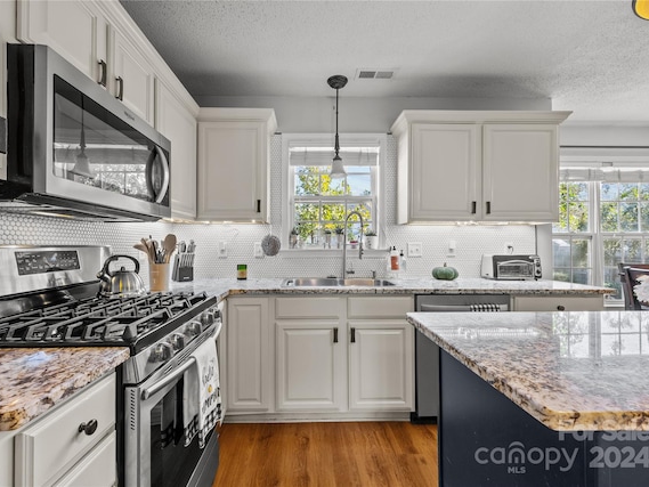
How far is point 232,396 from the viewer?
2.45 meters

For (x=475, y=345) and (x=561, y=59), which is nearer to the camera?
(x=475, y=345)

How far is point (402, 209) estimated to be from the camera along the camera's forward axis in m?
3.06

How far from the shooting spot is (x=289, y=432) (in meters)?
2.40

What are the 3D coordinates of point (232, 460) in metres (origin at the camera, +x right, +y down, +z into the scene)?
(-0.51, 1.20, 2.08)

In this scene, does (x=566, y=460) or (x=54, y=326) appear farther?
(x=54, y=326)

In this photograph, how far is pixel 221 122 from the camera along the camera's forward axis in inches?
111

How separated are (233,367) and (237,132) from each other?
5.49 feet

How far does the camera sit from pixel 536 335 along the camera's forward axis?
1186 millimetres

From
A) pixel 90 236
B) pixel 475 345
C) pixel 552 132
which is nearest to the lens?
pixel 475 345

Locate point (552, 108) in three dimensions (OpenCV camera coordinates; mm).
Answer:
(2051, -1213, 3505)

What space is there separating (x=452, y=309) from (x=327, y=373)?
0.92m

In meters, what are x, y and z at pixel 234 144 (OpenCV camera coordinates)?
(-0.67, -0.74, 2.82)

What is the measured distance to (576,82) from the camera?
3064 millimetres

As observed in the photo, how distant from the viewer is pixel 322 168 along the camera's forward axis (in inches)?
130

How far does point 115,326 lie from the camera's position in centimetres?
115

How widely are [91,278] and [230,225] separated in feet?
4.54

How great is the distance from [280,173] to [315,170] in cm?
31

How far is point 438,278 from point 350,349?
96cm

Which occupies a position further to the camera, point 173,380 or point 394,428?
point 394,428

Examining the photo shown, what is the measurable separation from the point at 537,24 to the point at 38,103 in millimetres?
2556

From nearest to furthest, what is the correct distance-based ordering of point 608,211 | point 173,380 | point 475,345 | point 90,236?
1. point 475,345
2. point 173,380
3. point 90,236
4. point 608,211

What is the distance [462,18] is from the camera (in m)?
2.20
